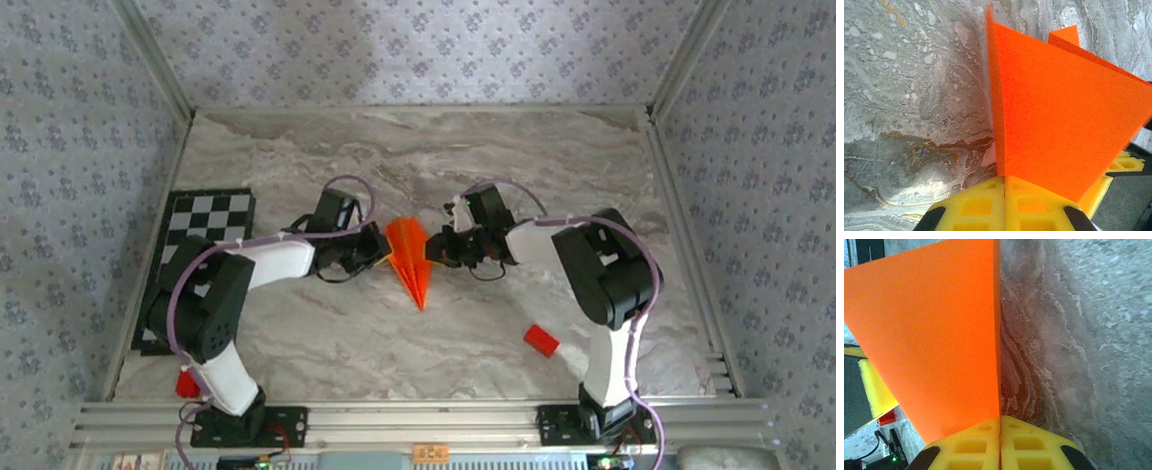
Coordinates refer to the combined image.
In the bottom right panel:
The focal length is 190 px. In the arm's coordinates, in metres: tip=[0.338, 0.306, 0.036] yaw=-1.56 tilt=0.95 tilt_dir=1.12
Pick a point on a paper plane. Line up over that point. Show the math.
Paper plane: at (940, 335)
Where the gripper would land: (1025, 416)
Error right in the picture ≈ -0.033 m
Error up in the picture ≈ 0.046 m
Picture right, in the arm's axes = (cos(yaw), sin(yaw)) = (cos(-1.56), sin(-1.56)) = (0.011, -1.000)
Picture up, in the arm's axes = (-sin(yaw), cos(yaw)) = (1.000, 0.011)
Move = error right × picture right + error up × picture up = -0.033 × (0.011, -1.000) + 0.046 × (1.000, 0.011) = (0.046, 0.034) m
New position = tip + move = (0.338, 0.306) + (0.046, 0.034) = (0.384, 0.340) m
Distance to move = √(0.046² + 0.034²) = 0.057 m
Lined up to begin with (within 0.02 m)? 0.057 ≥ 0.02, so no
